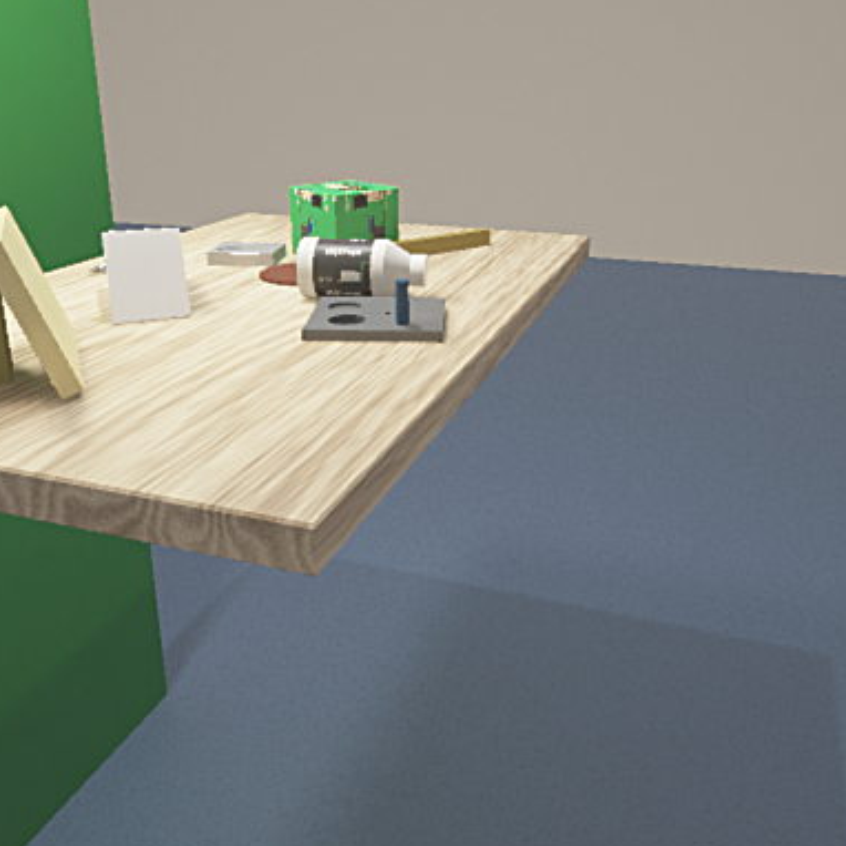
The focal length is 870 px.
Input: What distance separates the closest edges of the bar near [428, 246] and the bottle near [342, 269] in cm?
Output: 11.8 centimetres
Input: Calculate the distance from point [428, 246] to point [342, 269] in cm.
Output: 22.8 centimetres
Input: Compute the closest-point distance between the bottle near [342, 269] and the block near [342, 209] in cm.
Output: 9.8 centimetres
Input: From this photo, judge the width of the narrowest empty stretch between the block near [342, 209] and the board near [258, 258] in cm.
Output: 1.1 centimetres
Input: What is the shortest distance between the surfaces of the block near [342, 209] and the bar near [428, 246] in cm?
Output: 1.0 centimetres
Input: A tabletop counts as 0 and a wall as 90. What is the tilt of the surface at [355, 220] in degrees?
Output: 90°
